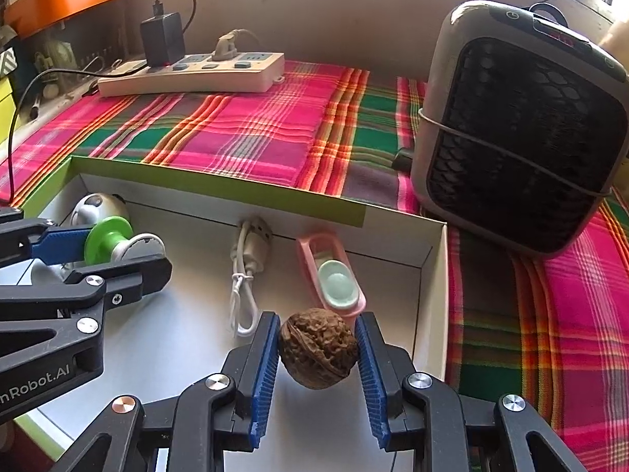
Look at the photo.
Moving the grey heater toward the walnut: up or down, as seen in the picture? down
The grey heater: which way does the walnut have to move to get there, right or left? right
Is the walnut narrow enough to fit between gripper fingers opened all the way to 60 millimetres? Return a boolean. true
